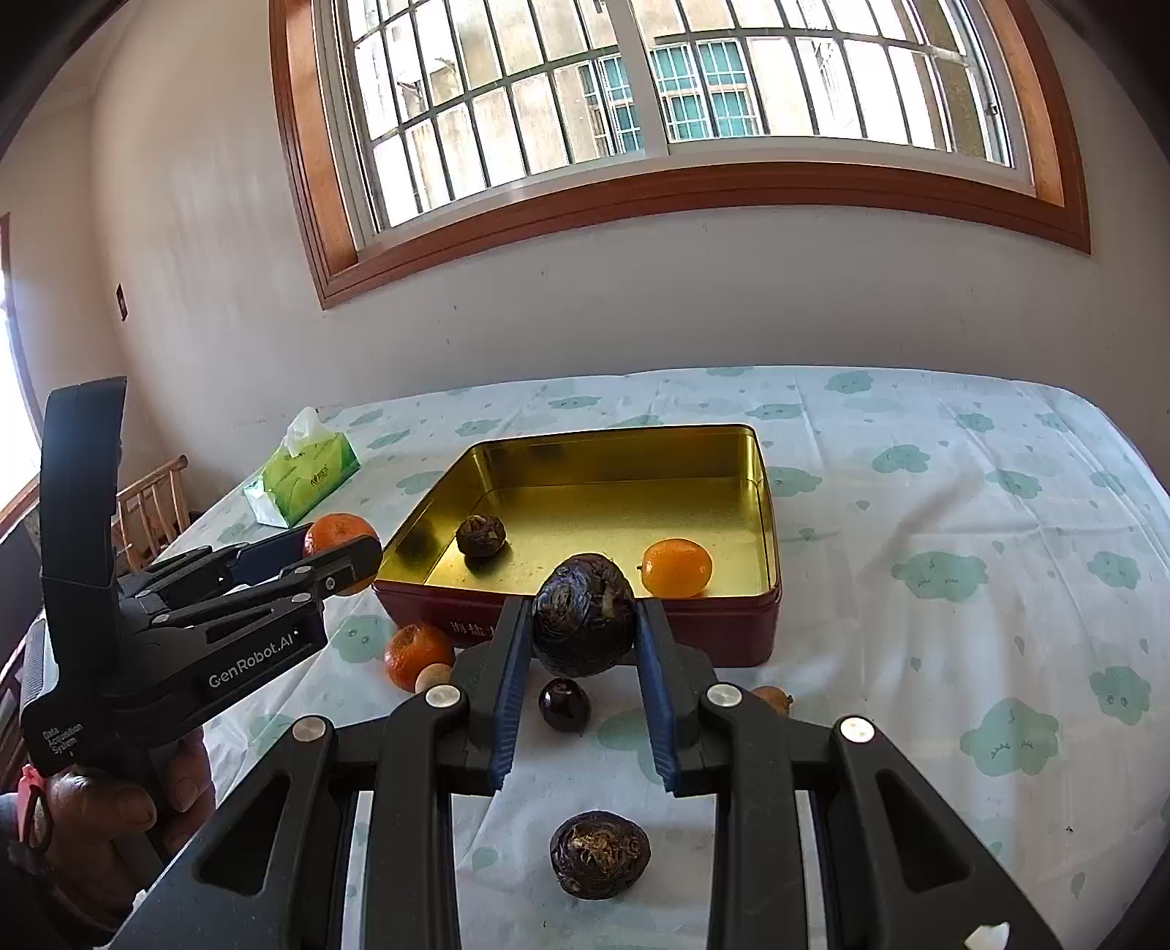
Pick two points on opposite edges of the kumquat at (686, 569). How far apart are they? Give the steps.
True size: about 4.3 cm
Edges: (639, 569), (713, 569)
Size in pixels = 713 - 639 = 74 px
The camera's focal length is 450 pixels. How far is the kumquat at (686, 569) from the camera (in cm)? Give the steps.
Depth = focal length * true size / size in pixels = 450 * 4.3 / 74 = 26.1 cm
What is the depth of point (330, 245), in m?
0.787
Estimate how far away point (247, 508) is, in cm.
52.8
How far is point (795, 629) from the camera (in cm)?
22.2
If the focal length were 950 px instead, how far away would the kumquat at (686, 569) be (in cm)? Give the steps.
Depth = focal length * true size / size in pixels = 950 * 4.3 / 74 = 55.2 cm
